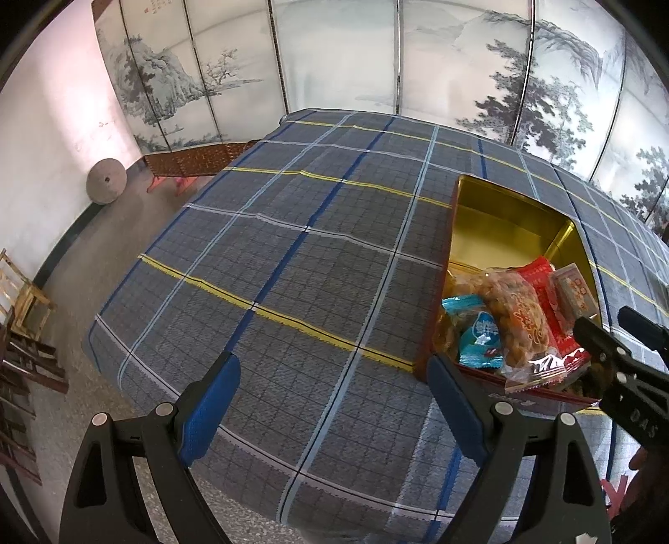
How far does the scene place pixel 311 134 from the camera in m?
0.459

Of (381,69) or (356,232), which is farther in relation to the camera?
(381,69)

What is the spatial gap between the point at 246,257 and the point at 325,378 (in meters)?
0.157

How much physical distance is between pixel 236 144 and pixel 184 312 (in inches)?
54.07

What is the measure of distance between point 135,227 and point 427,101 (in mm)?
1937

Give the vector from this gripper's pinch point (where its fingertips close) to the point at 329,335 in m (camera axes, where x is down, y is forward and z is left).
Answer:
(0.008, 0.080, 0.003)

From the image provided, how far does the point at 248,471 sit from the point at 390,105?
117.4 cm

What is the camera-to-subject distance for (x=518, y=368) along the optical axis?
0.423ft

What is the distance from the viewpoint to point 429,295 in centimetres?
22.7

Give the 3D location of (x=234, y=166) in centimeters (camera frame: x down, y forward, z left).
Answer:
(-21.0, 40.1, 17.6)

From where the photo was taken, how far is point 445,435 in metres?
0.155

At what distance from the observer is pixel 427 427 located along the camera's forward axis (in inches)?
6.33

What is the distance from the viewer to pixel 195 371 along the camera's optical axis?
7.68 inches

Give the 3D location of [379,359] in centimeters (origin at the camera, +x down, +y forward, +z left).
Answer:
(5.9, 19.6, -3.6)

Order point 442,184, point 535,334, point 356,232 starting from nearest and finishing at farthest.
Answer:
1. point 535,334
2. point 356,232
3. point 442,184

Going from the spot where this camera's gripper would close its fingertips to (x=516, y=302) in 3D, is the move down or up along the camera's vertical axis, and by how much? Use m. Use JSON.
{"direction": "up", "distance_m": 0.022}

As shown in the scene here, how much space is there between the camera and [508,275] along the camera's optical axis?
0.167m

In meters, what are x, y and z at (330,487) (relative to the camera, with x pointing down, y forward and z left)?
(0.139, 0.137, 0.002)

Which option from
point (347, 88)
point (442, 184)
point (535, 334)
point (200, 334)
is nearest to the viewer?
point (535, 334)

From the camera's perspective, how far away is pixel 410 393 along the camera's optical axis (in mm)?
178

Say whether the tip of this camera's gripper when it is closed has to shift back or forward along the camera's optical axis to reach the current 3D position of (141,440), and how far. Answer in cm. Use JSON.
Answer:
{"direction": "back", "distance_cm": 7.9}

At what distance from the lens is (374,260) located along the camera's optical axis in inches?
10.05

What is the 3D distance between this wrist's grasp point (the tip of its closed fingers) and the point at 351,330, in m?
0.084

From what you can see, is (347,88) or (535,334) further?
(347,88)

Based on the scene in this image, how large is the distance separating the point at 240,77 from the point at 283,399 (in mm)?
1333

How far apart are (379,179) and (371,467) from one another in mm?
340
